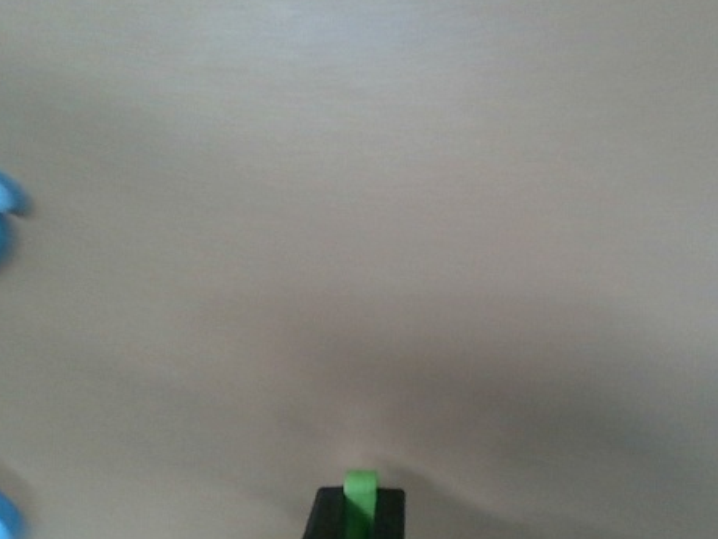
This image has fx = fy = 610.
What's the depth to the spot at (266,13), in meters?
0.174 meters
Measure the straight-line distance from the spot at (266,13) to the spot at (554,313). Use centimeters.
11.7 centimeters
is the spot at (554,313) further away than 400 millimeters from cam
No
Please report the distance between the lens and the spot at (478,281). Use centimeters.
17.4 centimeters
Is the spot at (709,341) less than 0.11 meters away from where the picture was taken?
No
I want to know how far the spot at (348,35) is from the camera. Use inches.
6.8 inches
